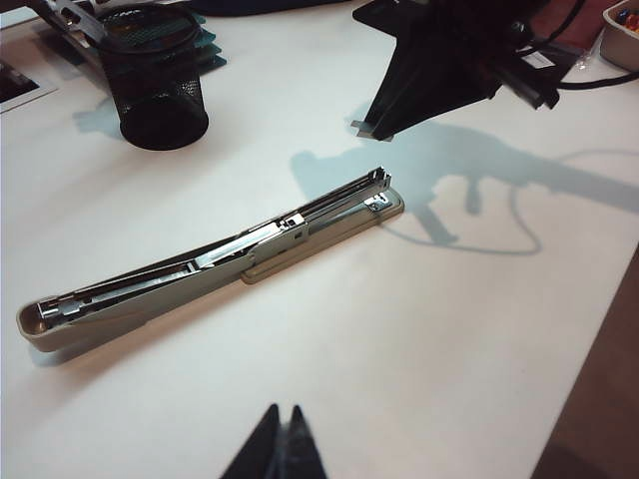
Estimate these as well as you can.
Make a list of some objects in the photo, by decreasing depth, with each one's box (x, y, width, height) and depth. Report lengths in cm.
black mesh pen holder: [88, 5, 121, 146]; 36.2 cm
long beige stapler: [17, 167, 386, 184]; 28.0 cm

